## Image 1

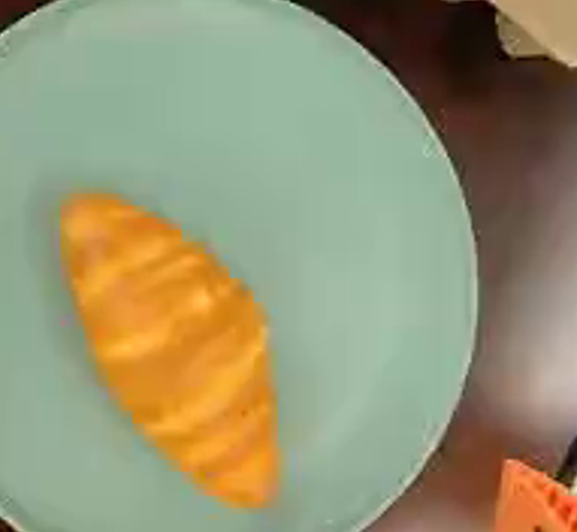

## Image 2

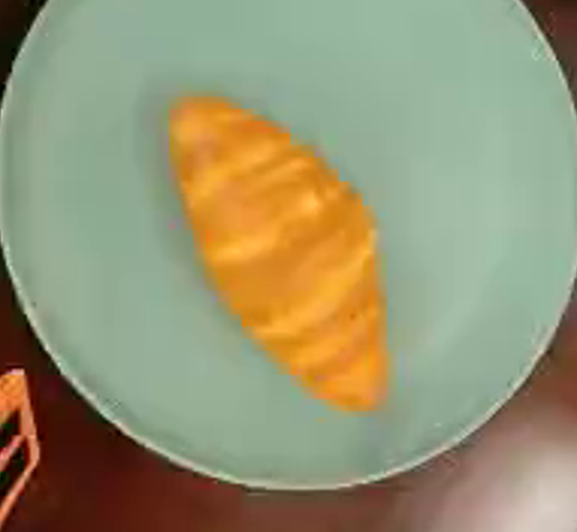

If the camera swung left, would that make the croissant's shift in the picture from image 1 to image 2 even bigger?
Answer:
Yes
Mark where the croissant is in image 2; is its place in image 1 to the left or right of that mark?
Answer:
Left
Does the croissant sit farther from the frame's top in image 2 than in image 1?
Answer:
No
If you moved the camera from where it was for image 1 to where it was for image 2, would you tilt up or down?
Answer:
Down
